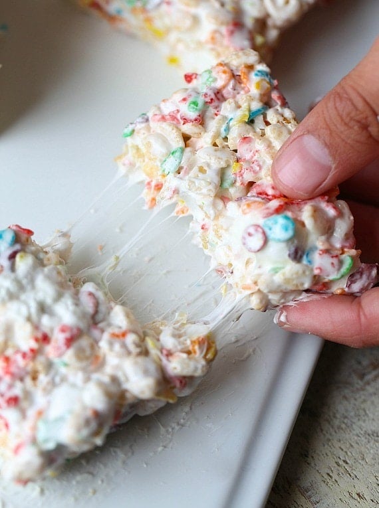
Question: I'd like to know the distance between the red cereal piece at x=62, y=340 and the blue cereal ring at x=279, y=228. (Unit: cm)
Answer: ~6.6 cm

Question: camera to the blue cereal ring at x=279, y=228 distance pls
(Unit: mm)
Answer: Estimated at 262 mm.

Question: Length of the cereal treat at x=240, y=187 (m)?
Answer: I'd put the cereal treat at x=240, y=187 at 0.076 m.

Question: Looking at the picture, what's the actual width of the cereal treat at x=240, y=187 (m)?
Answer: roughly 0.043 m

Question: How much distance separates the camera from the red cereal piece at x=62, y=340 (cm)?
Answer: Maybe 25.2 cm.

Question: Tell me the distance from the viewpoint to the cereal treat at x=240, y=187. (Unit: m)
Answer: Somewhere near 0.282 m.

